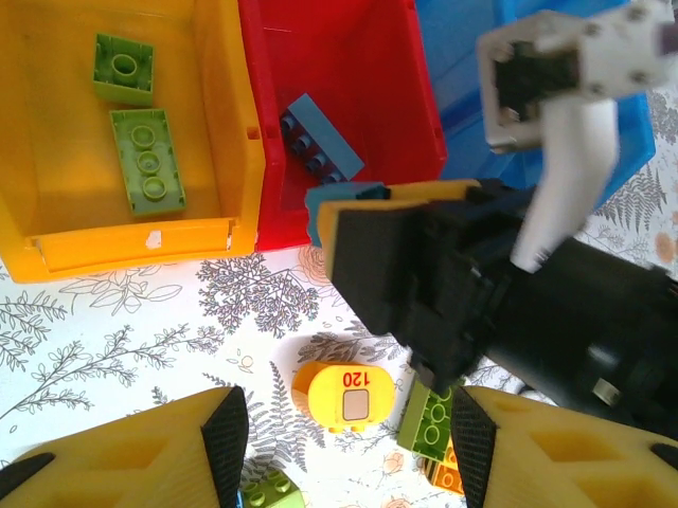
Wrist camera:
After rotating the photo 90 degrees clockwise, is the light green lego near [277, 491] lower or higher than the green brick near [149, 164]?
Lower

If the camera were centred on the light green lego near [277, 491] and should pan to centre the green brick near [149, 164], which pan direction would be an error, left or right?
Right

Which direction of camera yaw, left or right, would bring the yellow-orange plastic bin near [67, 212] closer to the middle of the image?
Left

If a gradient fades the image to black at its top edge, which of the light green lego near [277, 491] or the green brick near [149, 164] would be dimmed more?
The green brick

